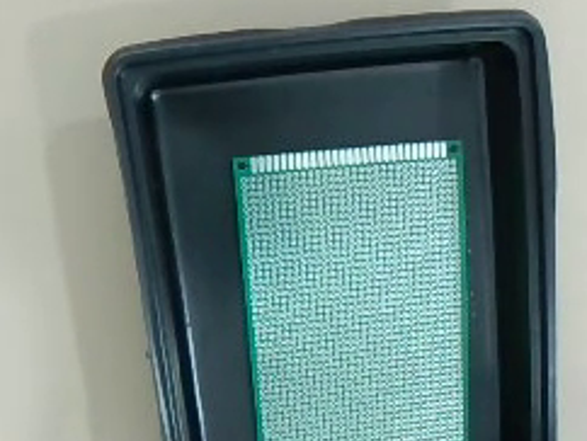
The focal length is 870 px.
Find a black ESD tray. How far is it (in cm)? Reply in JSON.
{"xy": [204, 100], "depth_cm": 27.8}
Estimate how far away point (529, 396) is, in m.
0.29
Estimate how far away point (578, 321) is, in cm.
31.1
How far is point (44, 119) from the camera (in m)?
0.28
